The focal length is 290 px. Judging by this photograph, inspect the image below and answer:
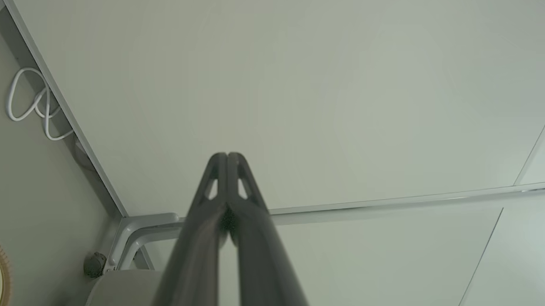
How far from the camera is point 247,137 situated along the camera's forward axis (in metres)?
0.742

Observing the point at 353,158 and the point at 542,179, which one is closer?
the point at 353,158

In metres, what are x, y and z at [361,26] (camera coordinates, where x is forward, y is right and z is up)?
(0.602, 0.183, 0.261)

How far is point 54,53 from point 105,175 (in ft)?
1.183

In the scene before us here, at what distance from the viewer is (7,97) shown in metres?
0.544

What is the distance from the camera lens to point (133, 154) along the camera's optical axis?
743 mm

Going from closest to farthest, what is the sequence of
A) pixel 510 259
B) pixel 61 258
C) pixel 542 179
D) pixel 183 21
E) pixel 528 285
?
pixel 183 21, pixel 61 258, pixel 542 179, pixel 510 259, pixel 528 285

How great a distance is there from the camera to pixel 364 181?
86.8 cm

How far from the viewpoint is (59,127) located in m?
0.699

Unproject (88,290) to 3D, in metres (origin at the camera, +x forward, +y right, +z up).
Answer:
(0.626, -0.430, -0.326)

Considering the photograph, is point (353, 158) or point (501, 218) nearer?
point (353, 158)

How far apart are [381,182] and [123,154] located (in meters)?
0.734

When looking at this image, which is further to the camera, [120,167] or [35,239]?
[120,167]

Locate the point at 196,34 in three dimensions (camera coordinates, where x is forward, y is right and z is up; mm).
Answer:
(575, -158, 249)

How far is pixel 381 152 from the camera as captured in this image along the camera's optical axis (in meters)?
0.806

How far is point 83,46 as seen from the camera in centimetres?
55.9

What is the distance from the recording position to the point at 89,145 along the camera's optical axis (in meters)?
0.713

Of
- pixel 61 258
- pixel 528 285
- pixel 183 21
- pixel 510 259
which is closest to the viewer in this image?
pixel 183 21

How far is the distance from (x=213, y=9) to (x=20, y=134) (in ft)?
1.710

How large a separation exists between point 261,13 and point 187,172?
0.465 m

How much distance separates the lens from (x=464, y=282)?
1222 millimetres

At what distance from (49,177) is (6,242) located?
188 mm

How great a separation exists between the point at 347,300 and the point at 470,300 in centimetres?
48.7
